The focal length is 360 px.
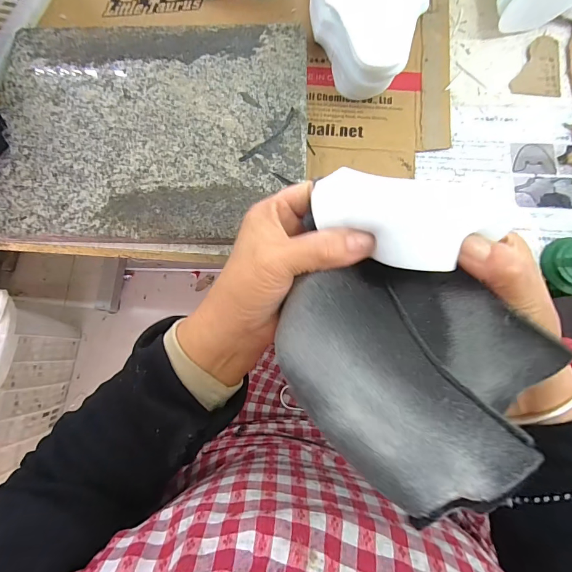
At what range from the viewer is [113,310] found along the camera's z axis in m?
1.087

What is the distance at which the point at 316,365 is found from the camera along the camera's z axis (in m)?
0.196

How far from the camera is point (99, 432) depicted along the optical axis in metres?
0.263

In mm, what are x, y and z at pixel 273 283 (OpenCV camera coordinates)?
(-9, -2, 215)

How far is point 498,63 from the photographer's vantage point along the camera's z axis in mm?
464

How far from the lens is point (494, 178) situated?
0.436m

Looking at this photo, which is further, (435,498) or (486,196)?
(486,196)

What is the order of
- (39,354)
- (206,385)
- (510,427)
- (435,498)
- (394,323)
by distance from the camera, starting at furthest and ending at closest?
(39,354), (206,385), (394,323), (510,427), (435,498)

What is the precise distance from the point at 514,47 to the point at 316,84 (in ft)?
0.864

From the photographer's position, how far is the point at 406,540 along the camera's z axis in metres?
0.207

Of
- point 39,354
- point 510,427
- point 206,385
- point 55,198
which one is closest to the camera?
point 510,427

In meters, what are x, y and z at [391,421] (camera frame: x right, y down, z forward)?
(0.050, 0.065, 0.182)

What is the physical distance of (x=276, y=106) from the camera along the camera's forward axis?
0.420 metres

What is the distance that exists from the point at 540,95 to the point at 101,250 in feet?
1.915

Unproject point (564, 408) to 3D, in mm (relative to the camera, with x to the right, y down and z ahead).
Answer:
(182, 79, 254)

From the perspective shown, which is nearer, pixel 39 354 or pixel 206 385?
pixel 206 385

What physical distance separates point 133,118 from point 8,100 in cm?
17.6

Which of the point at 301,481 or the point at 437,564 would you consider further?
the point at 301,481

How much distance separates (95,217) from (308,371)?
0.332m

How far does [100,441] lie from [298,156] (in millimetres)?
340

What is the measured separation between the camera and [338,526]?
20.0 cm

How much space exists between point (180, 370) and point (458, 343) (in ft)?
0.602

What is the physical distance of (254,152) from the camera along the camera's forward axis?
1.342ft
